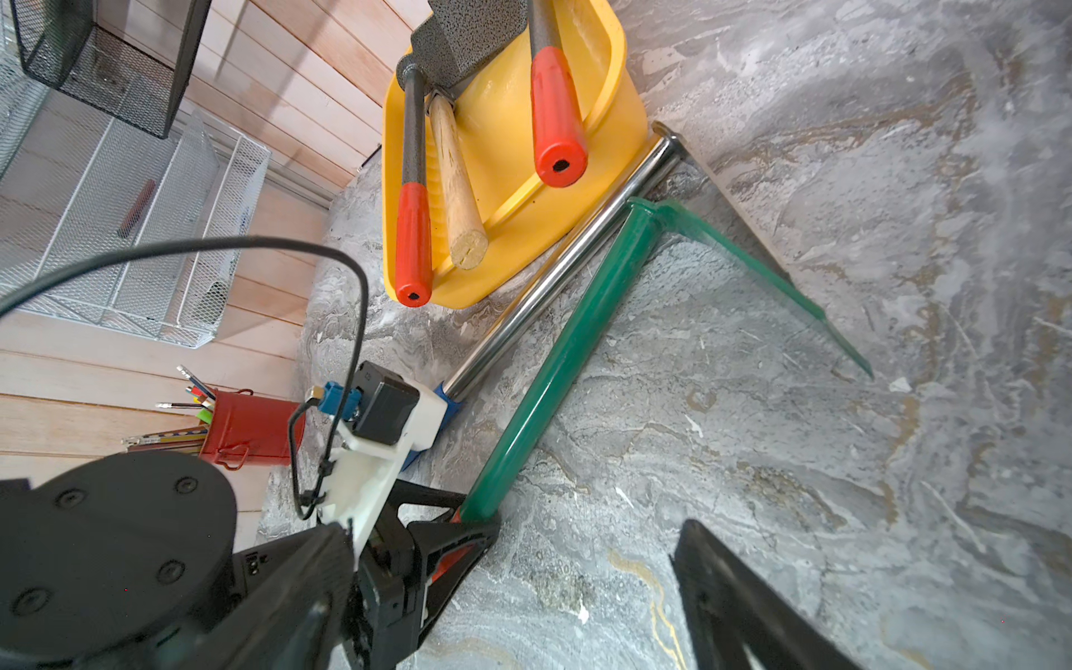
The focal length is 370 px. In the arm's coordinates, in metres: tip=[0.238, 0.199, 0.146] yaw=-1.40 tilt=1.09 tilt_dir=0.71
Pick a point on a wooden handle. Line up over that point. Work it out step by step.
Wooden handle: pixel (467, 238)
Going straight down, the gripper lands at: (711, 524)
Error right in the picture ≈ -0.080 m
Error up in the picture ≈ 0.145 m
Picture right, in the arm's axes = (cos(yaw), sin(yaw)) = (cos(-1.40), sin(-1.40)) = (0.170, -0.985)
Picture up, in the arm's axes = (-sin(yaw), cos(yaw)) = (0.985, 0.170)
Move = error right × picture right + error up × picture up = -0.080 × (0.170, -0.985) + 0.145 × (0.985, 0.170) = (0.129, 0.103) m
Goal = tip + move = (0.238, 0.199) + (0.129, 0.103) = (0.367, 0.302) m
Length of the move = √(0.129² + 0.103²) = 0.165 m
Lined up before the move (within 0.02 m)? 0.165 ≥ 0.02, so no
